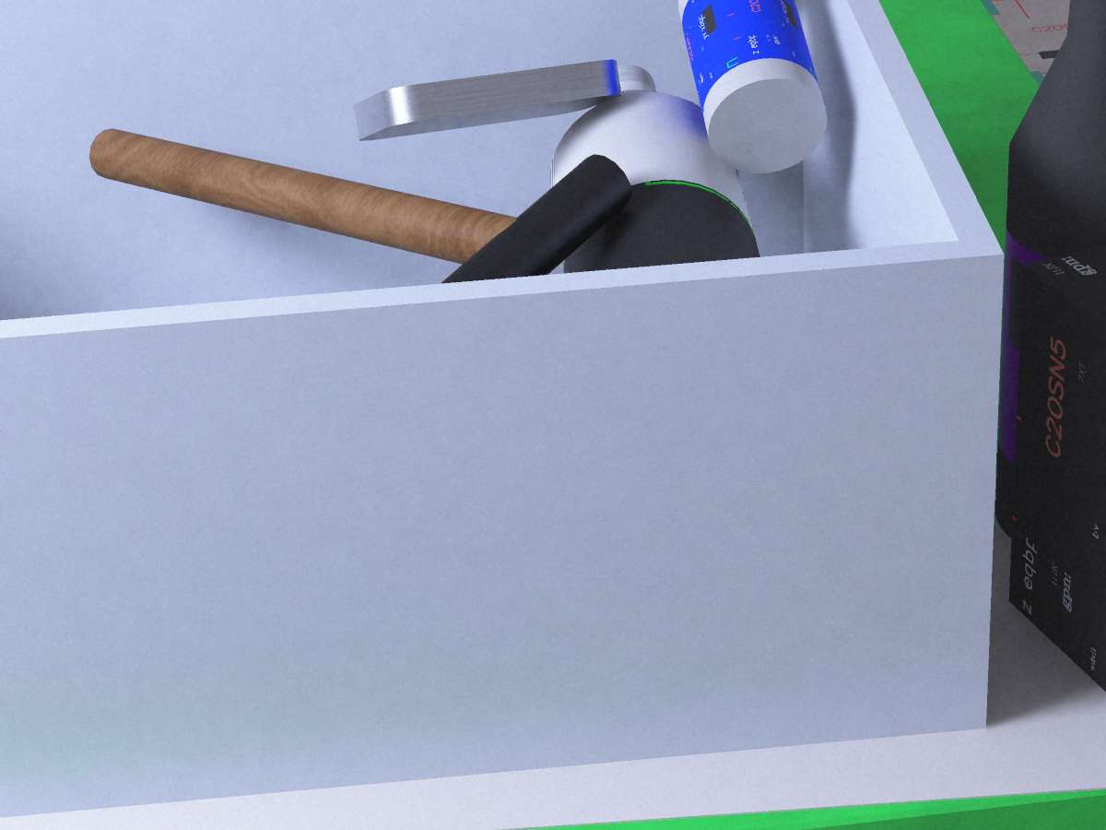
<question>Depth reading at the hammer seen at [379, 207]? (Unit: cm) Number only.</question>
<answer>116.5</answer>
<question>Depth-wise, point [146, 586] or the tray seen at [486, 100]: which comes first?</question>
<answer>point [146, 586]</answer>
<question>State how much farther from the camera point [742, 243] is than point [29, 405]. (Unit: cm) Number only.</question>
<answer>16.9</answer>
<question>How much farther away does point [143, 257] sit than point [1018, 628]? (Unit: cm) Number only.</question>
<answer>23.1</answer>
